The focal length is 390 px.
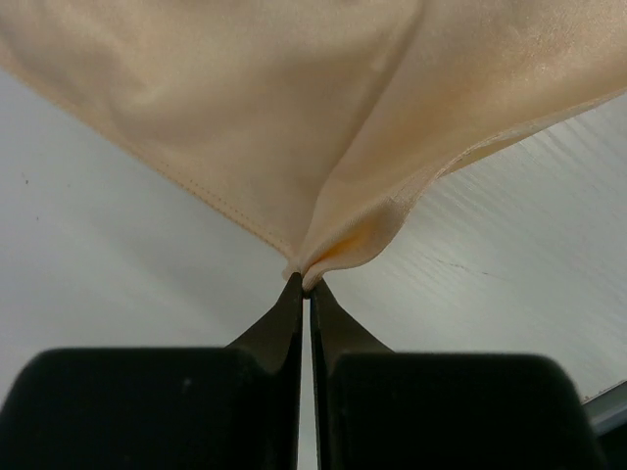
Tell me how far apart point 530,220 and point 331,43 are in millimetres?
105

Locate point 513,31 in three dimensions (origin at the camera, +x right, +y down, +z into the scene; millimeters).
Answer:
(68, -70, 130)

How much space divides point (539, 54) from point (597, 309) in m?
0.110

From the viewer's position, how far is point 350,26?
13.9cm

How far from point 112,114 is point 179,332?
12.1 centimetres

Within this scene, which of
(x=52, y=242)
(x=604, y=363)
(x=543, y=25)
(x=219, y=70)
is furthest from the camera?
(x=52, y=242)

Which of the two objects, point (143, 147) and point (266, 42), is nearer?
point (266, 42)

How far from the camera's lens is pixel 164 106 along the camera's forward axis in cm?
16.1

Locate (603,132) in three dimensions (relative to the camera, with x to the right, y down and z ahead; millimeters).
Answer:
(104, -38, 137)

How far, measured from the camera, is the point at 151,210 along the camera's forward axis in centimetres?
18.9

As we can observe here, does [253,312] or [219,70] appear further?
[253,312]

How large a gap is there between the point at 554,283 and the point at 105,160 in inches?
8.34

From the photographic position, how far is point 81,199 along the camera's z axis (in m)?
0.195

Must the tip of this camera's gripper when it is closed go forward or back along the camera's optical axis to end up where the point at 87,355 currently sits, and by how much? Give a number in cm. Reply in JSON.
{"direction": "back", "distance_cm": 11.5}

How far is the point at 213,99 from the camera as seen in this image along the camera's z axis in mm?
158

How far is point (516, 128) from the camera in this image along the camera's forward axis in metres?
0.140

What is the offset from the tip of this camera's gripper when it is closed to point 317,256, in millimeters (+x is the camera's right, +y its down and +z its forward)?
(5, -10, 10)

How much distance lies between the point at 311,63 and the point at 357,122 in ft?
0.094

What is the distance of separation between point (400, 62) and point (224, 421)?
0.142 metres

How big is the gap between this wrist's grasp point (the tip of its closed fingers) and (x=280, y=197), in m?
0.045

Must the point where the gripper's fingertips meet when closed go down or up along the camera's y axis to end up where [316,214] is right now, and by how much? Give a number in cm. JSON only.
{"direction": "up", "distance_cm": 2.8}

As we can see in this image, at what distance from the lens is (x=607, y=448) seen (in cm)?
18.8

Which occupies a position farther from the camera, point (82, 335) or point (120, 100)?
point (82, 335)

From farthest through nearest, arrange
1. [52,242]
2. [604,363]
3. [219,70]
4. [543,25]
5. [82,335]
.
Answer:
[82,335] > [52,242] > [604,363] > [219,70] > [543,25]

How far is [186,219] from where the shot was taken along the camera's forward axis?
0.614 feet

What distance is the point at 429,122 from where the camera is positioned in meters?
0.147

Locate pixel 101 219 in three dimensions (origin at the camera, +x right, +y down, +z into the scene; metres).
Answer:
(-0.110, -0.009, 0.198)
